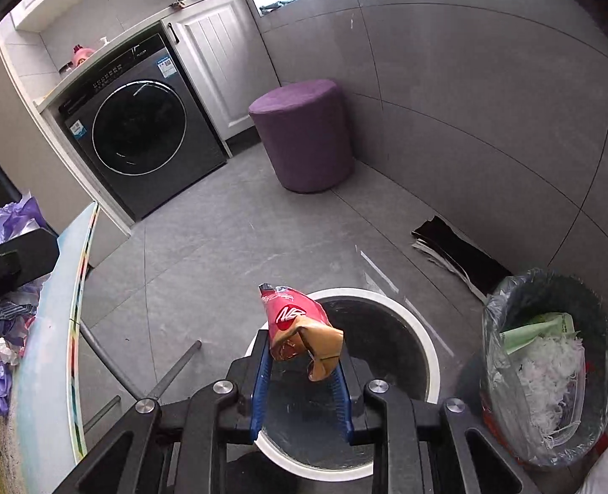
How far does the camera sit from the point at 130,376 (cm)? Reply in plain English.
Maybe 63.2 cm.
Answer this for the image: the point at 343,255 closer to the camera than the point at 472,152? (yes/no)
No
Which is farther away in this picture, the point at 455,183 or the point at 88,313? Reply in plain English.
The point at 88,313 is more distant.
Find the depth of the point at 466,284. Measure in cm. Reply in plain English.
The depth is 55.7 cm.
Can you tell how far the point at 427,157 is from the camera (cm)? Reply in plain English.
Around 63.6 cm.
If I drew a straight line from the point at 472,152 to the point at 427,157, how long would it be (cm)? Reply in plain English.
Around 16.8 cm.
